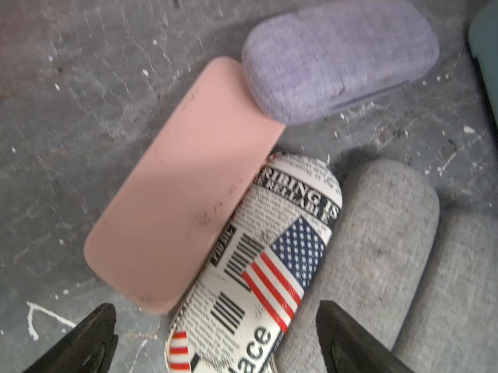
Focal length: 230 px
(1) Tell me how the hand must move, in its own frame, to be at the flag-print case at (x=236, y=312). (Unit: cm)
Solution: 1.2 centimeters right / 3.0 centimeters down / 2.6 centimeters forward
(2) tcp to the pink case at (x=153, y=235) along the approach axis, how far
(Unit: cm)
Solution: approx. 5.3 centimeters
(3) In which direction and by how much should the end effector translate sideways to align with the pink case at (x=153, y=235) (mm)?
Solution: 40 millimeters left
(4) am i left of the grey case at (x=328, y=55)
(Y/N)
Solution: Y
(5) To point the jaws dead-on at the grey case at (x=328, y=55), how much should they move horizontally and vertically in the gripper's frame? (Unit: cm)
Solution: 6.6 centimeters right / 9.6 centimeters up
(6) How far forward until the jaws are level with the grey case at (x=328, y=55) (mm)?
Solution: approx. 89 millimeters
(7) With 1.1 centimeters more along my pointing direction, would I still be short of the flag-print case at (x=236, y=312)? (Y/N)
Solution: Y
